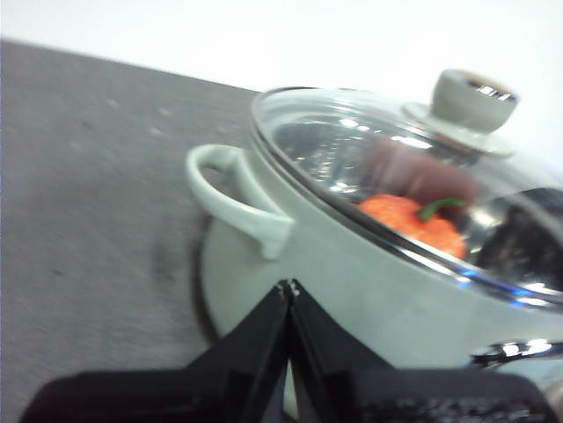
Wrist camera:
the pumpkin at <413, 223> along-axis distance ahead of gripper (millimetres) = 143
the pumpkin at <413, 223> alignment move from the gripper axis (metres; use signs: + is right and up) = [0.088, -0.033]
